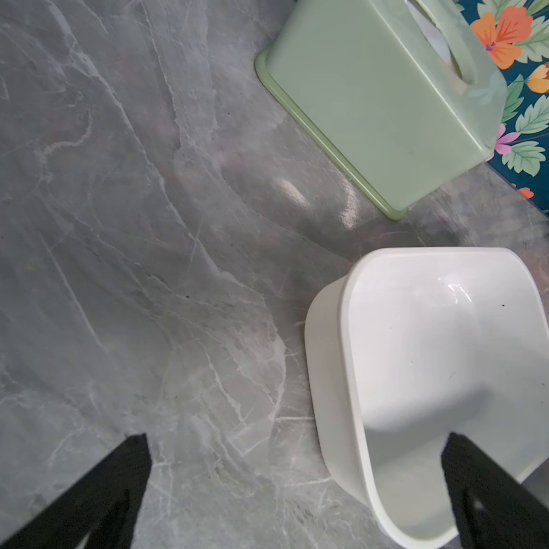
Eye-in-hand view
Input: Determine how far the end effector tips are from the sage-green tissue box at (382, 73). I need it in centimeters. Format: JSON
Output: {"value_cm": 22.9}
